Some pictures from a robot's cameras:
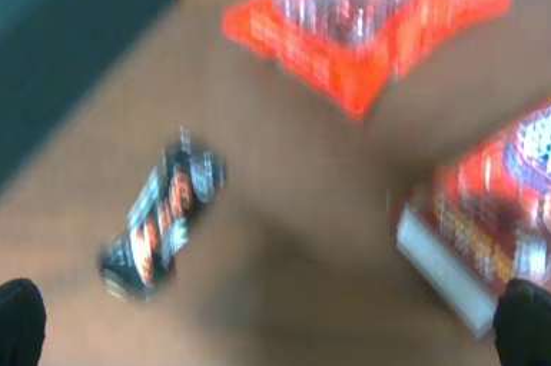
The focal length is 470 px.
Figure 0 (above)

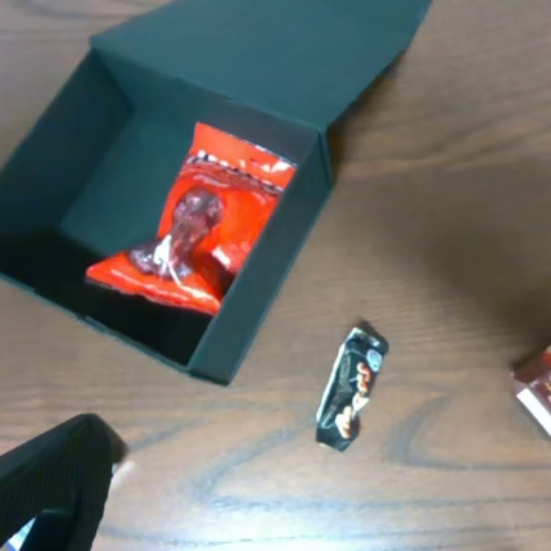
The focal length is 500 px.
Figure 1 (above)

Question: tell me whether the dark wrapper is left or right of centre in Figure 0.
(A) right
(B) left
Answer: B

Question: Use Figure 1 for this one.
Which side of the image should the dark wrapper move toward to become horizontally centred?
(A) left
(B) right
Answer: A

